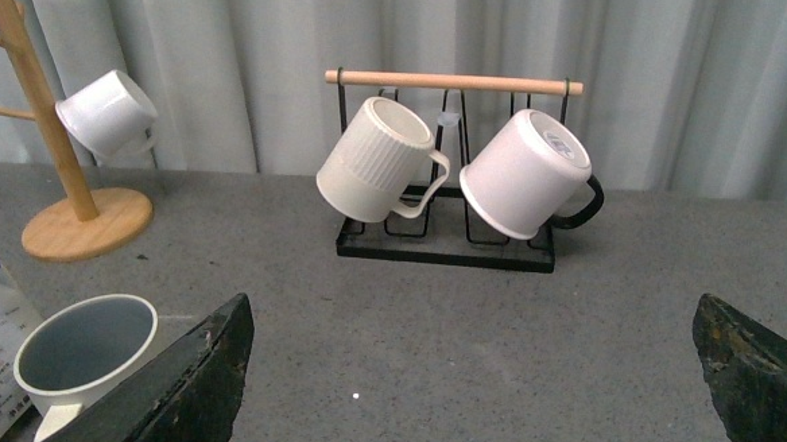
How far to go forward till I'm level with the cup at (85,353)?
Roughly 184 millimeters.
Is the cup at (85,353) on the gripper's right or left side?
Left.
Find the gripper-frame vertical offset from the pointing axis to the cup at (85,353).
Down: 215 millimeters.
